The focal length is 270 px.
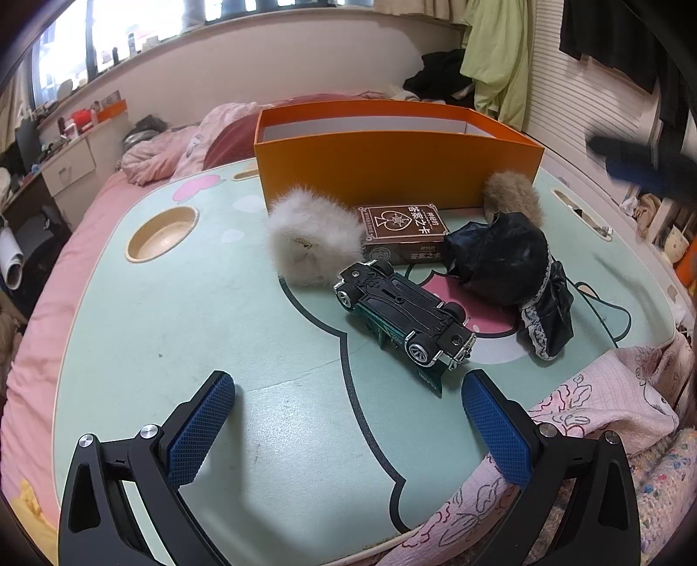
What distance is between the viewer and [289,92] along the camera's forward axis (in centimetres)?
105.6

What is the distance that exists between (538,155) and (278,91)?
136.1 cm

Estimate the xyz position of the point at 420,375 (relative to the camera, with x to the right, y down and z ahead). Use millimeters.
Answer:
(31, 34, 109)

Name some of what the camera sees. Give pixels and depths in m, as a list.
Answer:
- brown fluffy ball (514, 194): 0.159 m
- white fluffy ball (312, 240): 0.125 m
- mint-green table (174, 331): 0.130 m
- toy car (403, 311): 0.110 m
- orange box (392, 166): 0.160 m
- brown card box (403, 235): 0.150 m

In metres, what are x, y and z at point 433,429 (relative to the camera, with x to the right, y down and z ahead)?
(0.036, 0.056, 0.100)

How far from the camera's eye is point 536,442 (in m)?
0.055

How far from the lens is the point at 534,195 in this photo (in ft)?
0.532

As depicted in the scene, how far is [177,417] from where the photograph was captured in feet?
0.232

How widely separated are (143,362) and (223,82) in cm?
143.3

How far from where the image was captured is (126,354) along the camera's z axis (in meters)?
0.118

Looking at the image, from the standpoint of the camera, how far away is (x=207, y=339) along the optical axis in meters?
0.128

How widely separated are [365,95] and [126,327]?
4.798 feet

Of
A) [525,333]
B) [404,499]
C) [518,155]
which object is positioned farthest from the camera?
[518,155]

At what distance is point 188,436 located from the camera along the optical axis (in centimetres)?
6.7

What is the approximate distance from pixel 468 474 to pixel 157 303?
0.196 m

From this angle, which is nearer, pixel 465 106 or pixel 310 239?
pixel 310 239

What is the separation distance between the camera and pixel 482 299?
0.144 meters

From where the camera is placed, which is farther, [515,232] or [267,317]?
[267,317]
